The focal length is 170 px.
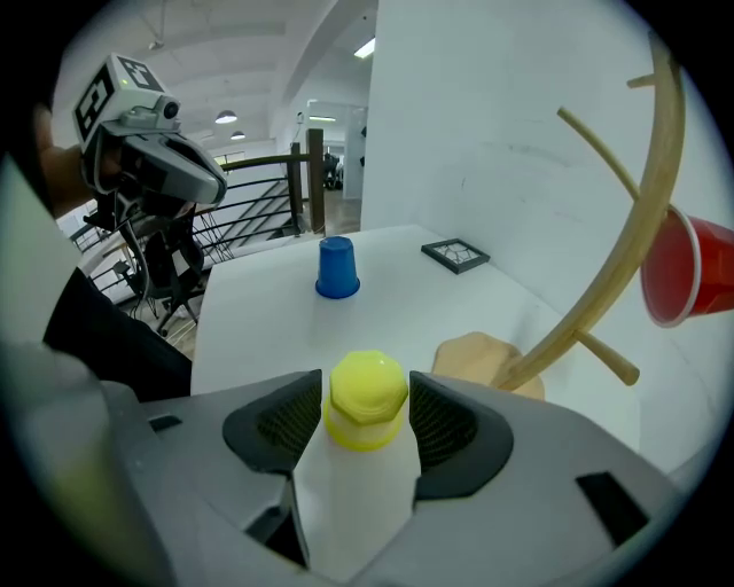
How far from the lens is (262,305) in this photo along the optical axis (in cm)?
24.3

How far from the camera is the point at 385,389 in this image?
0.344 ft

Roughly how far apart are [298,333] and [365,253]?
0.756 feet

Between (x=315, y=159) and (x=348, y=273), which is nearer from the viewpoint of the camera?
(x=348, y=273)

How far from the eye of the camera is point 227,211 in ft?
5.64

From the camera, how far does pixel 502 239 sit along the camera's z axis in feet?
1.12

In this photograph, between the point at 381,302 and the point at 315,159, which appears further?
the point at 315,159

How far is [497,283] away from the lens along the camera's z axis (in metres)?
0.32

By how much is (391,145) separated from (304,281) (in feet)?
2.07

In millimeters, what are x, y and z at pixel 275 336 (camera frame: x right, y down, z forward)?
(-117, 61, 204)

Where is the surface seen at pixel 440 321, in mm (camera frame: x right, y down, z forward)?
(109, 46, 237)

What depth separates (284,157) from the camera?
1.33 m

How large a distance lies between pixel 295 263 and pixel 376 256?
0.17 metres

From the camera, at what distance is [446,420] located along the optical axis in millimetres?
68

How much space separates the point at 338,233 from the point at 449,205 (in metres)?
2.17

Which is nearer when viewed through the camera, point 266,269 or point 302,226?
point 266,269

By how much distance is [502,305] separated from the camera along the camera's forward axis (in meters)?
0.27

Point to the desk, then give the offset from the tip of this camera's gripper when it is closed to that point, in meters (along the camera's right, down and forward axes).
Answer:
(265, 308), offset (-0.145, -0.024, 0.131)
